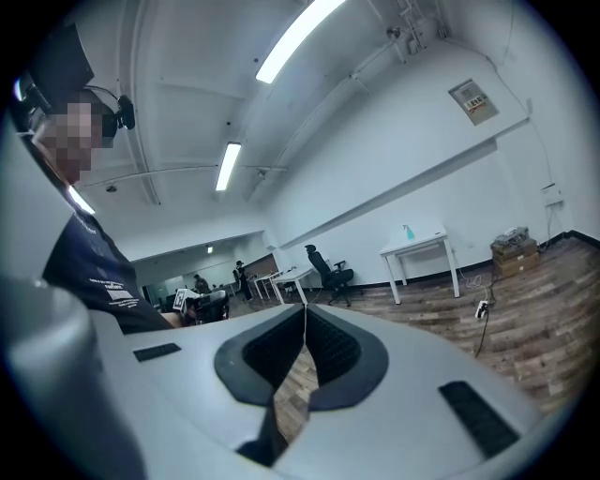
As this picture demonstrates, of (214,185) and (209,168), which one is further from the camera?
(214,185)

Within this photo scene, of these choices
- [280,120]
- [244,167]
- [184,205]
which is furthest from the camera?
[184,205]

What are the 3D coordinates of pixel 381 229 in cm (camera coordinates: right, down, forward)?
(120.2, -10.0, 203.7)

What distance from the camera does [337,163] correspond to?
7.080ft

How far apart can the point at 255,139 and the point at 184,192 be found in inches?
88.43

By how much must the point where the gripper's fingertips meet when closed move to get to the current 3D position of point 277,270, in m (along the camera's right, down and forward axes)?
(-0.811, 1.066, 4.333)

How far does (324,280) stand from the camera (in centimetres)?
230.7

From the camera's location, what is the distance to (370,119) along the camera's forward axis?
5.191 ft

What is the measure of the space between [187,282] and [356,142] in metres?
7.069

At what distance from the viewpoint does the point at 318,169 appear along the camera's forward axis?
2.457 m

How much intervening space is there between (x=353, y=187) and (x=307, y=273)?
1.675 metres

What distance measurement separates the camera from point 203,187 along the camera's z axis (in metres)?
3.002

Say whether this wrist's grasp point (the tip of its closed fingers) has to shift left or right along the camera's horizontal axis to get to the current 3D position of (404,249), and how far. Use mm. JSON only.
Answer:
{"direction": "right", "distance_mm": 1120}

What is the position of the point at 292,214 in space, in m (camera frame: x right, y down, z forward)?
(-0.241, -0.496, 3.236)

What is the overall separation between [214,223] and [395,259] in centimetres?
392.9

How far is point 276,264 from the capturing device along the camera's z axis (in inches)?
175.47

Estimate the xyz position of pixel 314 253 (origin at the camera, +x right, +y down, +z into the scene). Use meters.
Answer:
(0.208, 0.336, 2.631)

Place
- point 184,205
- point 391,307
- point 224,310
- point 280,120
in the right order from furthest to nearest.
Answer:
point 184,205 > point 280,120 > point 391,307 > point 224,310

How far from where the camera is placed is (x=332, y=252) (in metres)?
2.834

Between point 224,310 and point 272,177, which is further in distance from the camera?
point 272,177

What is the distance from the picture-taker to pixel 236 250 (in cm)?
557.3

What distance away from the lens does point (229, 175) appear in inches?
86.35

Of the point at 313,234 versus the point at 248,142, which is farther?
the point at 313,234

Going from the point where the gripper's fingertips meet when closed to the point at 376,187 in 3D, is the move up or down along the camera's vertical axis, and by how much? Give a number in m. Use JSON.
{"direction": "up", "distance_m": 0.741}

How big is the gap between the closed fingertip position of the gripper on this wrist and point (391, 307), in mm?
2017

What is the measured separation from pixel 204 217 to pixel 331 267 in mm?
3261

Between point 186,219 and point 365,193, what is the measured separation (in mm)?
3840
